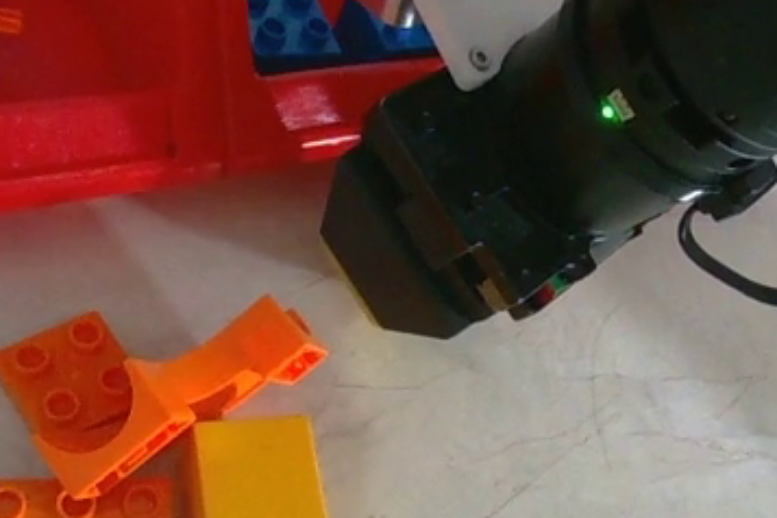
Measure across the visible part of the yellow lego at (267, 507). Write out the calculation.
Actual span ≈ 3.5 cm
Edges: (190, 513), (324, 503)
Apparent span = sqrt((324 - 190)^2 + (513 - 503)^2) = 134 px
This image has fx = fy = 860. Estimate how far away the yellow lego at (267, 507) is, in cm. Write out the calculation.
Depth = focal length * actual span / apparent span = 860 * 3.5 / 134 = 22.5 cm
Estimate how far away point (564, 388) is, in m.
0.320
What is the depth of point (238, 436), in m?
0.227
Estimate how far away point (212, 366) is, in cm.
23.0
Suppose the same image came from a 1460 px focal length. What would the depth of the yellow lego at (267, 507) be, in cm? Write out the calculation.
Depth = focal length * actual span / apparent span = 1460 * 3.5 / 134 = 38.1 cm
